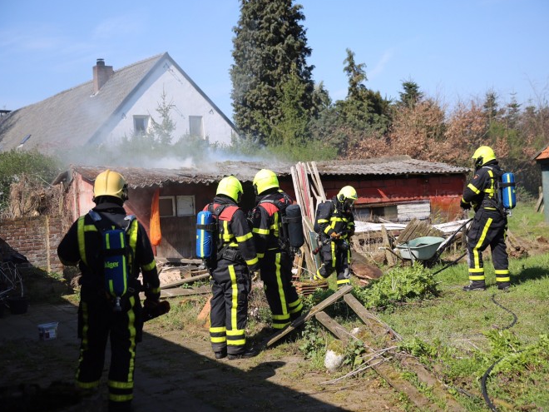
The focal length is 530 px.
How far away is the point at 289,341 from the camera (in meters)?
6.78

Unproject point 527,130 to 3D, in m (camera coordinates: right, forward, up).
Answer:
(16.05, 33.22, 4.80)

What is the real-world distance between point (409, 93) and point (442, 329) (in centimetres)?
2648

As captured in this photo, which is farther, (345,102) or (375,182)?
(345,102)

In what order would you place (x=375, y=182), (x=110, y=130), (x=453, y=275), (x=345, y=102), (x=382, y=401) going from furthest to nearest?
1. (x=345, y=102)
2. (x=110, y=130)
3. (x=375, y=182)
4. (x=453, y=275)
5. (x=382, y=401)

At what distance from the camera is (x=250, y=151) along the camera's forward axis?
70.7 feet

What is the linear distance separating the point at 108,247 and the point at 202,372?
216cm

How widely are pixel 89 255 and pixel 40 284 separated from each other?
8.94 meters

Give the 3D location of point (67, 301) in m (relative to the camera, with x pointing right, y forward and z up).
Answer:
(-4.29, 10.97, -1.98)

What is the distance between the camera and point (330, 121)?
30.3 meters

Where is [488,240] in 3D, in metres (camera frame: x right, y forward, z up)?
(3.73, 9.13, -0.59)

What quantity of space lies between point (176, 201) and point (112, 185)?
9038 mm

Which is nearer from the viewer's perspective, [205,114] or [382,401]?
[382,401]

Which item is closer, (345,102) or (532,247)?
(532,247)

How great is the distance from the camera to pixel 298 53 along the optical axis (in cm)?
2915

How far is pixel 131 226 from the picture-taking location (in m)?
4.62

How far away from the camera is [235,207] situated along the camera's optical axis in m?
6.36

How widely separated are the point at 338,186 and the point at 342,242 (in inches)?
230

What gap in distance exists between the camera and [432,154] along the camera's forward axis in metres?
27.1

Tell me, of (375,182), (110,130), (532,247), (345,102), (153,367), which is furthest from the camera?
(345,102)

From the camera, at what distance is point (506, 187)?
357 inches

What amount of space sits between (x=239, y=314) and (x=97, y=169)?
858 cm

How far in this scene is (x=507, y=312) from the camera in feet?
24.5
